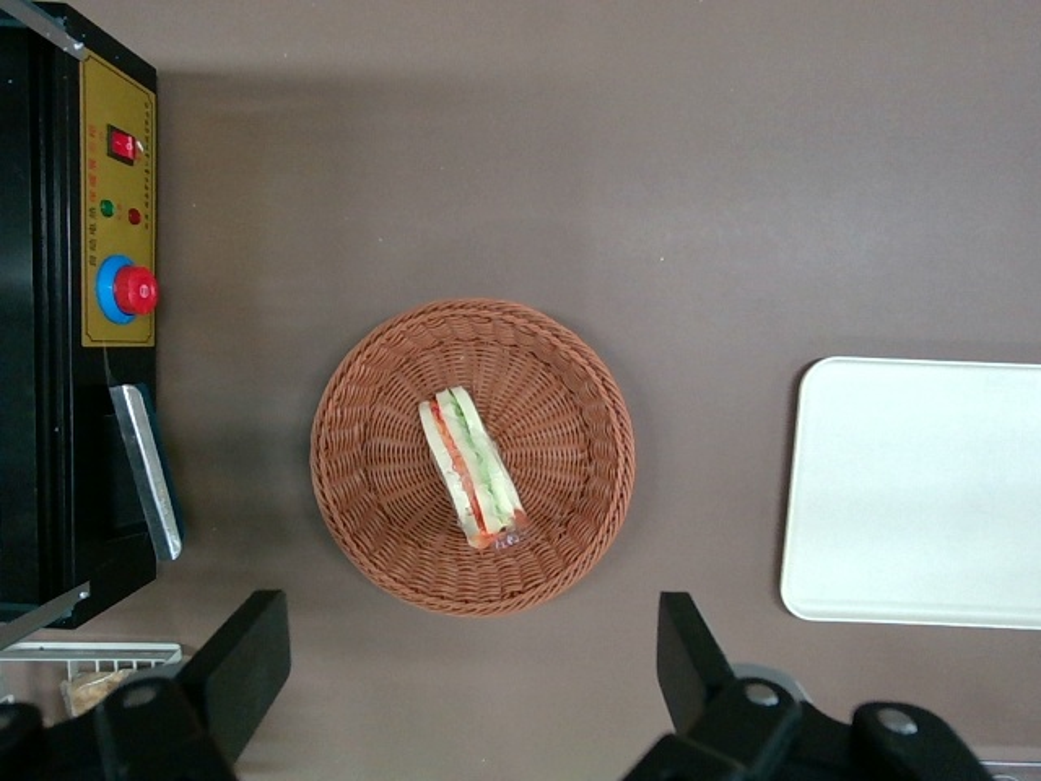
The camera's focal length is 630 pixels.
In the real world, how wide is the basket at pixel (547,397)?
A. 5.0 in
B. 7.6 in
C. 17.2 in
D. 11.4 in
D.
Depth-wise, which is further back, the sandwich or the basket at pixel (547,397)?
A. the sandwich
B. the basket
B.
